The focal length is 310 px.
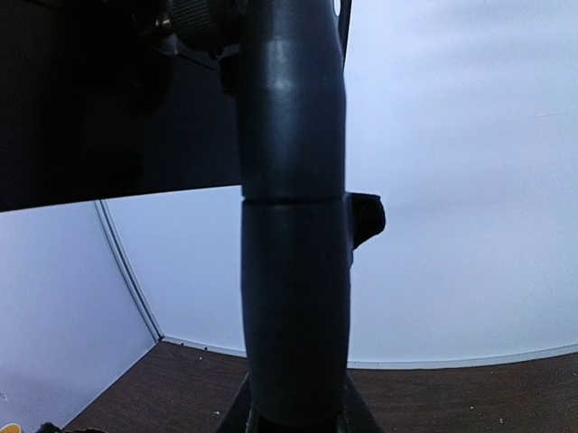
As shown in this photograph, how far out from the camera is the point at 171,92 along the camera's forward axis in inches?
3.26

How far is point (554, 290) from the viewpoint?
15.42 inches

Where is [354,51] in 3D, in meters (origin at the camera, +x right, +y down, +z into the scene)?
(0.095, -0.254, 0.426)

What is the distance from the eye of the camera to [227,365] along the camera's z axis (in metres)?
0.665

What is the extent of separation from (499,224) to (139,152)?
50.2 cm

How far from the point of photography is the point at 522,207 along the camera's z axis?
15.39 inches

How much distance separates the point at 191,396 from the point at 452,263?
599mm

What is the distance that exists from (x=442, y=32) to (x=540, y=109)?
7.47 inches

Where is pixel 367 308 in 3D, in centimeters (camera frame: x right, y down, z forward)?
(13.8, 17.7, 54.8)

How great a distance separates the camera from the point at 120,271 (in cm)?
80.7

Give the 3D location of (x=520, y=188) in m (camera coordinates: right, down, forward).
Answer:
(0.352, -0.040, 0.385)

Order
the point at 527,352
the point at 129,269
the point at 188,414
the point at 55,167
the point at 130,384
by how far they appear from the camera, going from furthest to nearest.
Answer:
the point at 129,269, the point at 130,384, the point at 188,414, the point at 527,352, the point at 55,167

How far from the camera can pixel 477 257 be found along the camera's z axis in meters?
0.442

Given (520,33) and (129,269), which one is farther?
(129,269)

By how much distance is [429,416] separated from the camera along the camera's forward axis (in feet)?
1.305

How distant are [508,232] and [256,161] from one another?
507 millimetres

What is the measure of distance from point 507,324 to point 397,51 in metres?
0.506

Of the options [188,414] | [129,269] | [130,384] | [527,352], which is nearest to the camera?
[527,352]

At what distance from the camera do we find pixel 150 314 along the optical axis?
849mm

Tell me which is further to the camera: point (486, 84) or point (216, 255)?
point (216, 255)

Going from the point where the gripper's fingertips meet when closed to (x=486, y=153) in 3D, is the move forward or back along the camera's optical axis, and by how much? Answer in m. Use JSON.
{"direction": "forward", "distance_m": 0.302}

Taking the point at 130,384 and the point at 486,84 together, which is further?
the point at 130,384

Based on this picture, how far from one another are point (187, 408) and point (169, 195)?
0.480m

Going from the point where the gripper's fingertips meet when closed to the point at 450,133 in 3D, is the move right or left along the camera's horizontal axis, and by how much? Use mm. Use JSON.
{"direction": "right", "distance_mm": 234}

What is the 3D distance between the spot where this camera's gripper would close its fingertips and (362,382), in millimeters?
523

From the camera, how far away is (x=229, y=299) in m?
0.682

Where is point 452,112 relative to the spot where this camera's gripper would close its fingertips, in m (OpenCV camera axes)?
(0.234, -0.207, 0.306)
